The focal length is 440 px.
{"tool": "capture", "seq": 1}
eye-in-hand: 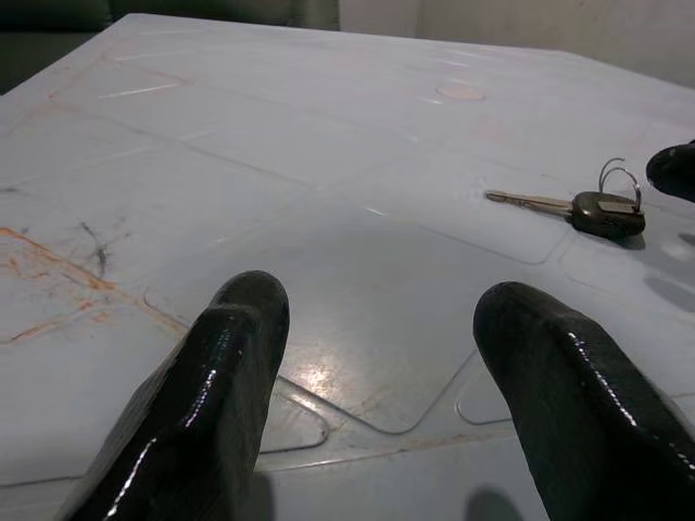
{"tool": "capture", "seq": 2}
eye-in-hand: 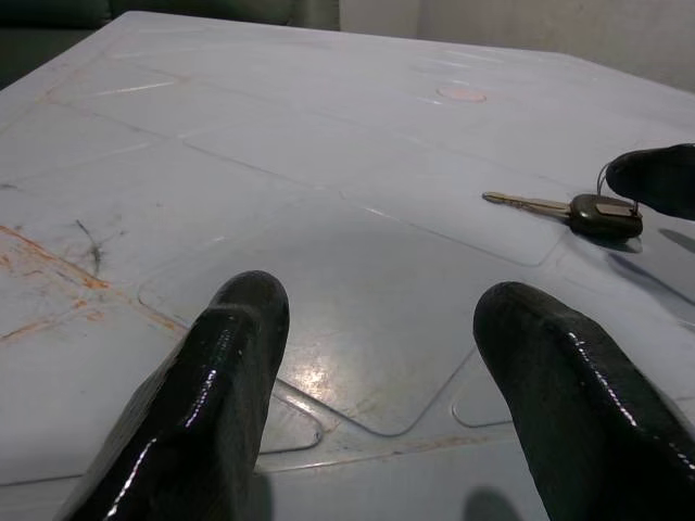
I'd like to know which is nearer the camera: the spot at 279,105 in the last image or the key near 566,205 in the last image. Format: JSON {"estimate": "key near 566,205 in the last image"}
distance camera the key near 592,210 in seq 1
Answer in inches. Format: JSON {"estimate_in": 8.7}
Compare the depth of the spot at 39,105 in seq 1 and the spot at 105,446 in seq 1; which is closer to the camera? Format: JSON {"estimate": "spot at 105,446 in seq 1"}
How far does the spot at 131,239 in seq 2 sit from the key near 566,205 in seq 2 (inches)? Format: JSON {"estimate_in": 8.4}
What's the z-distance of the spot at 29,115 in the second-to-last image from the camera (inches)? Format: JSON {"estimate_in": 11.2}
